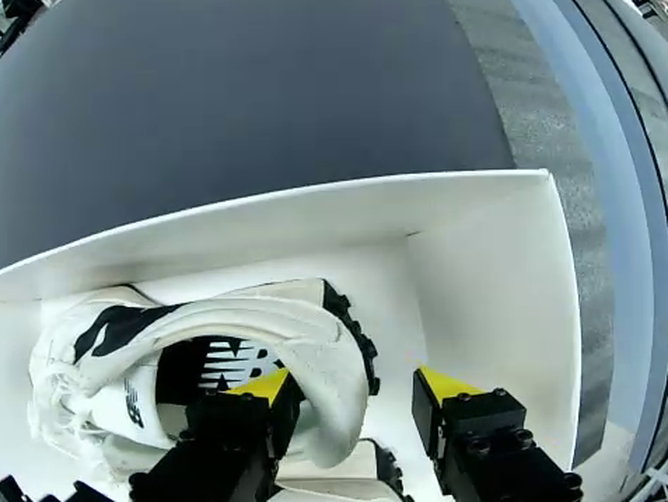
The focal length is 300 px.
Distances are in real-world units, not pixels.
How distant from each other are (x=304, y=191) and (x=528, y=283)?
0.243 feet

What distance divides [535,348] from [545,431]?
33 millimetres

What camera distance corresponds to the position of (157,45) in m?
0.218

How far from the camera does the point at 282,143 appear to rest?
210 millimetres

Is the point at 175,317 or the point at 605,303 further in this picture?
the point at 605,303

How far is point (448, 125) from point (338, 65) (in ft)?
0.353

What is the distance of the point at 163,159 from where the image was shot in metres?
0.206

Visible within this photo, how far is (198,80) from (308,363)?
10.00 inches

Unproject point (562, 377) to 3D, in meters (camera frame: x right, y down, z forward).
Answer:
(0.068, 0.038, 0.063)

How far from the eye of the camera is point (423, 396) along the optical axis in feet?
0.297

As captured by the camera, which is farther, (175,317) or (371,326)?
(371,326)

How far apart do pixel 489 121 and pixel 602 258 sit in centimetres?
18.9

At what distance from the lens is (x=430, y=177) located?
0.062 meters

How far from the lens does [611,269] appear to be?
0.214 metres

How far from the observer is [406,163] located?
0.212 meters

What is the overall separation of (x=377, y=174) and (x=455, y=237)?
0.096 m

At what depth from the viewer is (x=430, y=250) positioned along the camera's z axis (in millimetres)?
168

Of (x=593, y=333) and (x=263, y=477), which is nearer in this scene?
(x=263, y=477)

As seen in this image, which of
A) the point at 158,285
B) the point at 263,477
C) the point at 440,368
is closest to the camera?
the point at 263,477

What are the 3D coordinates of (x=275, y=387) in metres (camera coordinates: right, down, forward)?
(-0.021, 0.048, 0.095)

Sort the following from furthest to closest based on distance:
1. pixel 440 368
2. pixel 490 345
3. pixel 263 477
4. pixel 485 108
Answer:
pixel 485 108
pixel 440 368
pixel 490 345
pixel 263 477

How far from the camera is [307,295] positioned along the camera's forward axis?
7.17 inches

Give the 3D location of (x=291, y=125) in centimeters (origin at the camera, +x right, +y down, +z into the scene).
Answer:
(-3.3, -9.6, 21.2)
